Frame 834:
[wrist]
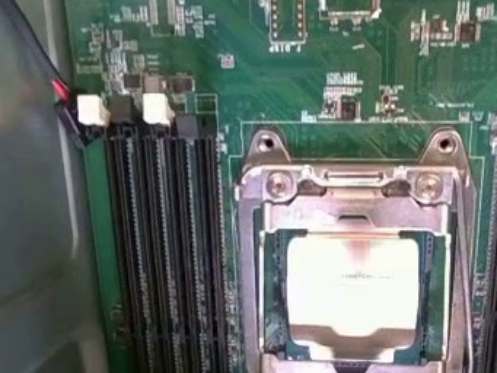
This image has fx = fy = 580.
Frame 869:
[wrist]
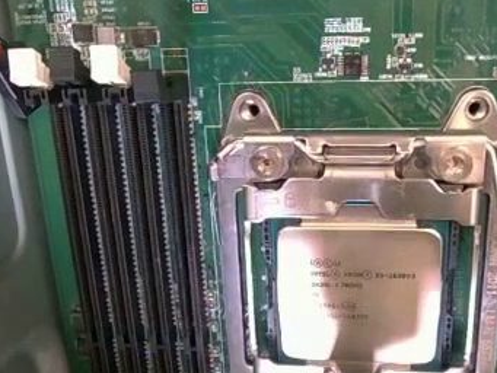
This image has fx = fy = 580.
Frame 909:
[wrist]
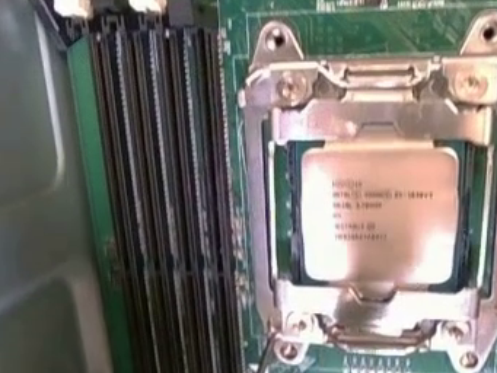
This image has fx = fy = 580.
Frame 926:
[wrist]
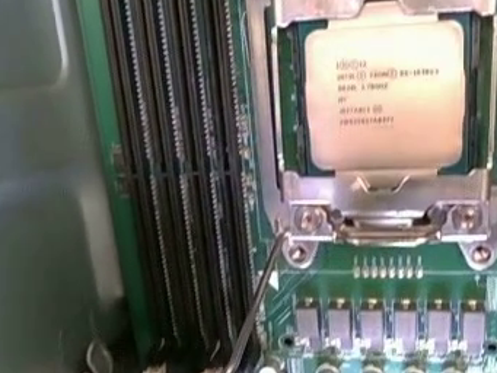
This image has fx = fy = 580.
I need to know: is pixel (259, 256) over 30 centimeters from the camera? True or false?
false
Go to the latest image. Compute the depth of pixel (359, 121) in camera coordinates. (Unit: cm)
around 16.1 centimeters
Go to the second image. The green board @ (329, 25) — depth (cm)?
around 14.2 centimeters
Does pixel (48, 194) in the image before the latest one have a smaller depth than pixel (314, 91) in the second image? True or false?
false
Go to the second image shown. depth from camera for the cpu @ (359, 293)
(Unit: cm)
around 14.7 centimeters
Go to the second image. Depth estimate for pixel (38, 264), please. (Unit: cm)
around 17.1 centimeters
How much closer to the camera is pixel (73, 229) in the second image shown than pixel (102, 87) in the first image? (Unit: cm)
2.8 centimeters
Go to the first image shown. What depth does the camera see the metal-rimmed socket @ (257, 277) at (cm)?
around 19.2 centimeters
